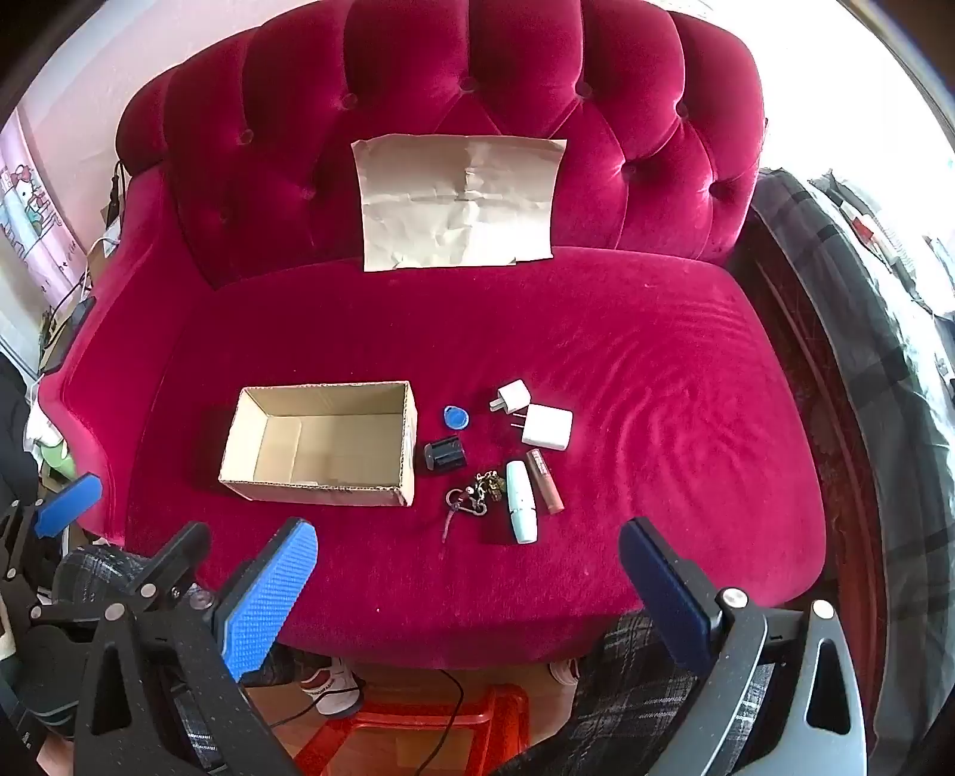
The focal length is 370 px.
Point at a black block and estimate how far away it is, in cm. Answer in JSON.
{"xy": [445, 457], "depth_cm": 37.0}
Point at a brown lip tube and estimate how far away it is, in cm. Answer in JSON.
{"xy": [545, 473], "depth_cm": 37.5}
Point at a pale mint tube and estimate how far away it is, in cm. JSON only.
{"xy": [521, 502], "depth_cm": 35.6}
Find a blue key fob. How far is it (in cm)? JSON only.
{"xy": [455, 416], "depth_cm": 41.8}
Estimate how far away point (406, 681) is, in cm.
52.0
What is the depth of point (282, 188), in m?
0.464
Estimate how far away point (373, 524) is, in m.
0.368
